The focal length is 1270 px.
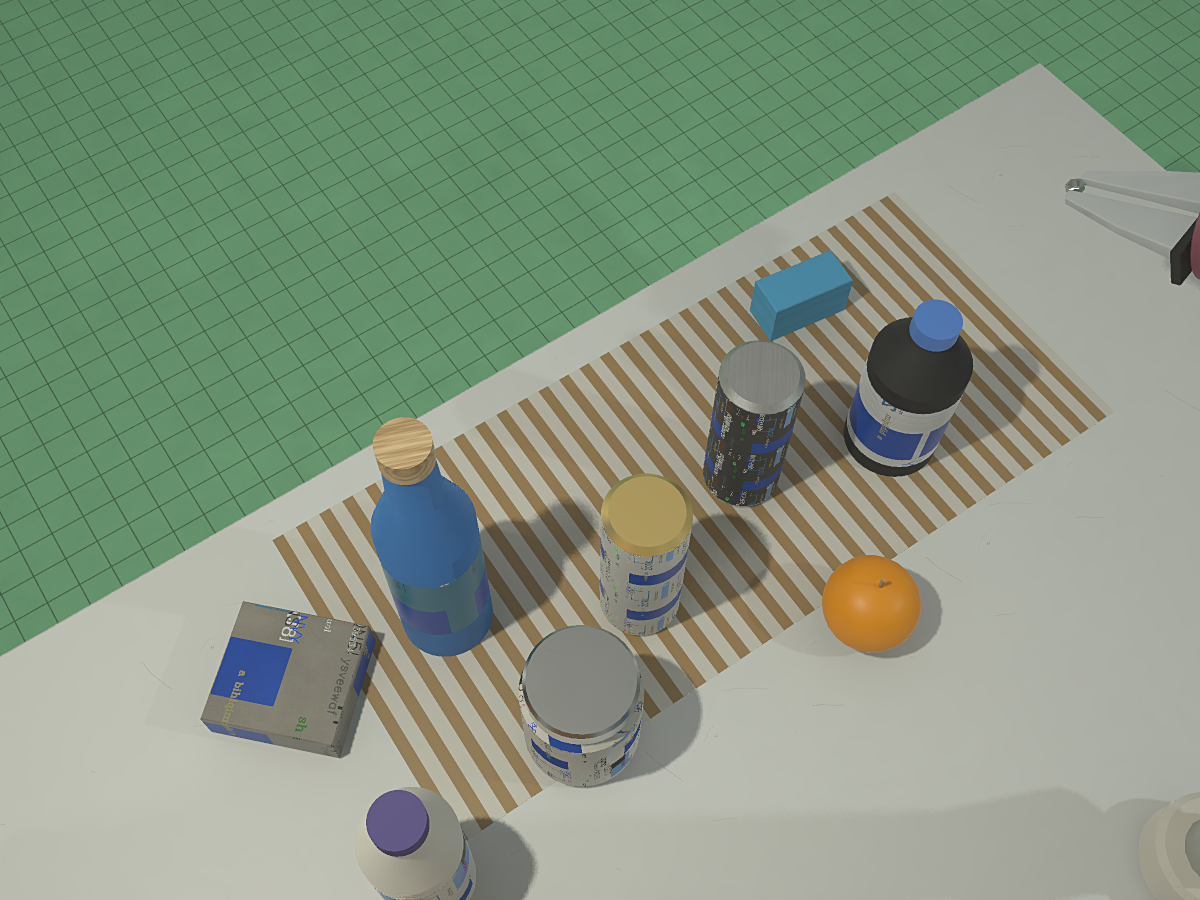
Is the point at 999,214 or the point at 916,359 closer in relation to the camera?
the point at 916,359

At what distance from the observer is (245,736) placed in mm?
794

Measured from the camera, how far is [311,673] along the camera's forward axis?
792 mm

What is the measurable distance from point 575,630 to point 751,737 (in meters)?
0.153

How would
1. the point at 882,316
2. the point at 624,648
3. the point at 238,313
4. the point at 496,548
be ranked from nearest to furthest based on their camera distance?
the point at 624,648 → the point at 496,548 → the point at 882,316 → the point at 238,313

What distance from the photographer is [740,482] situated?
846mm

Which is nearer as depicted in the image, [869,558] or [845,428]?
[869,558]

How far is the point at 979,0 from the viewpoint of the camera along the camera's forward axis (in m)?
2.042

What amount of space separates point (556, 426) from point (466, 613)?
184mm

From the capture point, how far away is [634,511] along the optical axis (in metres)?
0.730

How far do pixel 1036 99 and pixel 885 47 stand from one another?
0.985 metres

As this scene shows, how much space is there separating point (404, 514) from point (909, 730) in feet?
1.170

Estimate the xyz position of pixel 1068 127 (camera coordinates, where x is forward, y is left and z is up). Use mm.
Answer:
(1052, -387, 266)

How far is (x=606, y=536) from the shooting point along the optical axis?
2.396ft

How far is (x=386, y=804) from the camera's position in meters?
0.634

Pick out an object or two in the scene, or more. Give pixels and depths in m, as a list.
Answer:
- bottle (428, 544): 0.693 m
- jar (581, 705): 0.709 m

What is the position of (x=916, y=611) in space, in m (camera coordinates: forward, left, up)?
(0.798, -0.198, -0.101)

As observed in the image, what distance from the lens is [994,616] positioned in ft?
2.768
